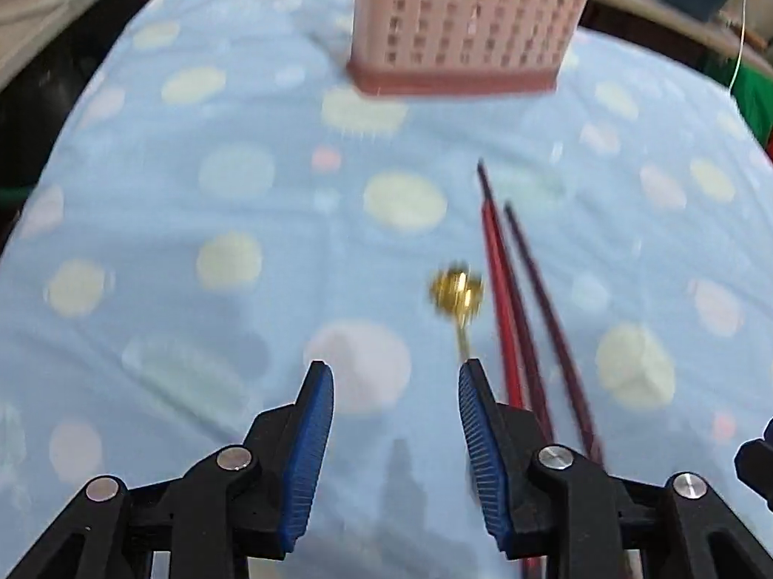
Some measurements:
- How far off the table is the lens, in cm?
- 19.6 centimeters
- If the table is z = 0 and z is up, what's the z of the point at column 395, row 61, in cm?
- 2.9 centimeters
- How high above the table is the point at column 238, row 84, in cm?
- 0.0 centimeters
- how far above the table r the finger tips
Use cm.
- 7.1 centimeters
